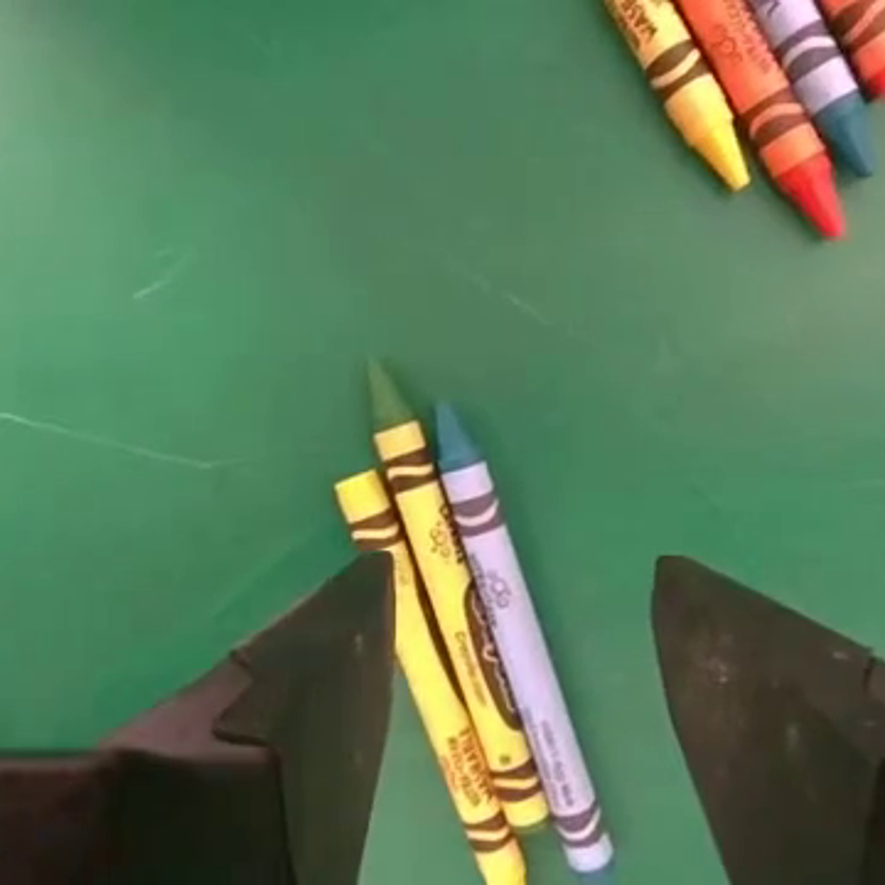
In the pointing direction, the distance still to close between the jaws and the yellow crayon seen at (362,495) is 4 cm.
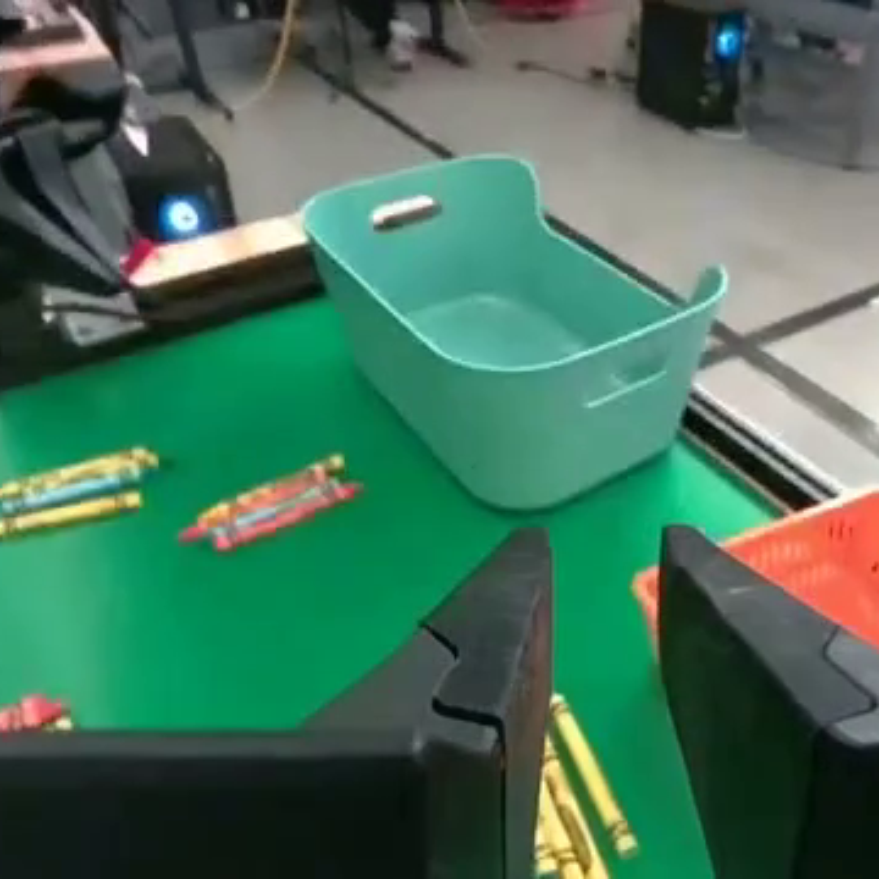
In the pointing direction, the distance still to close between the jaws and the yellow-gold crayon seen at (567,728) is 19 cm.
